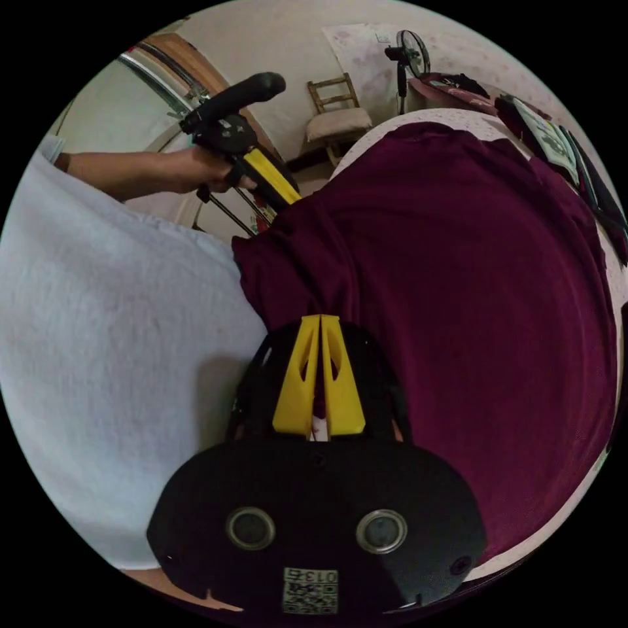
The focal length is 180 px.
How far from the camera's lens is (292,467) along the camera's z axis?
0.043 metres

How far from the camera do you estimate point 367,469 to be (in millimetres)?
42

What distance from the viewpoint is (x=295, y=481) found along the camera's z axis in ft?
0.129

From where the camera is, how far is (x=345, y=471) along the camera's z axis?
0.042 metres

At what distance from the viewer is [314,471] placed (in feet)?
0.137
